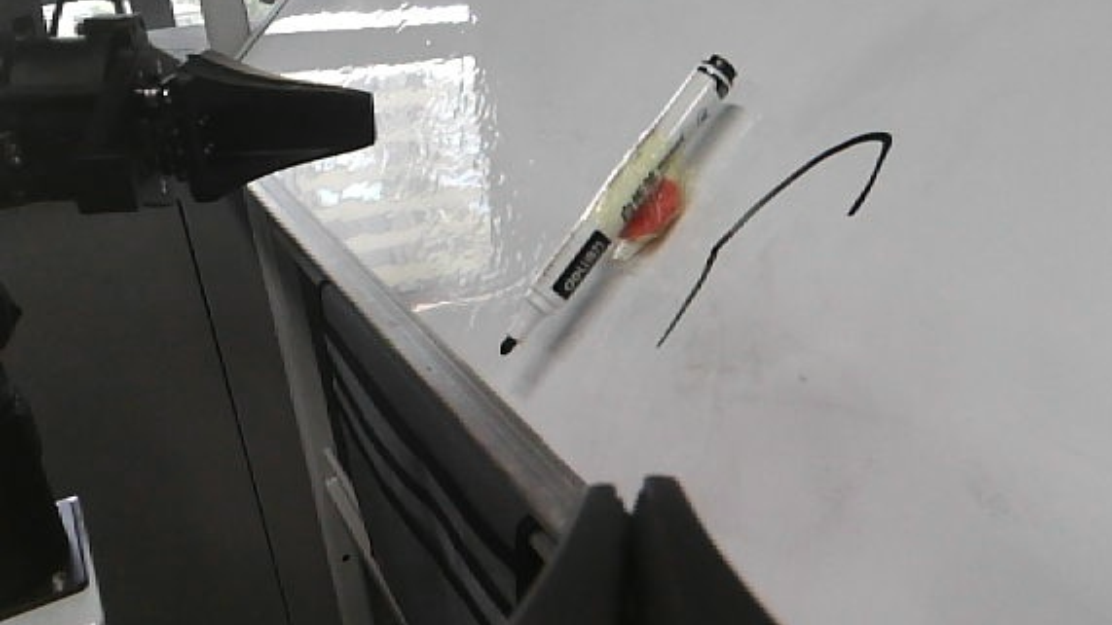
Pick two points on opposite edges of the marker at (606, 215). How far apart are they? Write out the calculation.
True size ≈ 14.1 cm
Endpoints: (501, 348), (729, 62)
Size in the image = √((729 − 501)² + (348 − 62)²) = 366 px
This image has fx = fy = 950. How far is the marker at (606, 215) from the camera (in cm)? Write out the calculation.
Distance = focal length × true size / size in the image = 950 × 14.1 / 366 = 36.6 cm
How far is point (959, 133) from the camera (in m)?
0.29
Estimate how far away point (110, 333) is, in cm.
93.6
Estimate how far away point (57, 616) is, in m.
0.44
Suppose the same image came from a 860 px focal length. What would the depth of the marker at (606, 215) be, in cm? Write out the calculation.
Distance = focal length × true size / size in the image = 860 × 14.1 / 366 = 33.1 cm
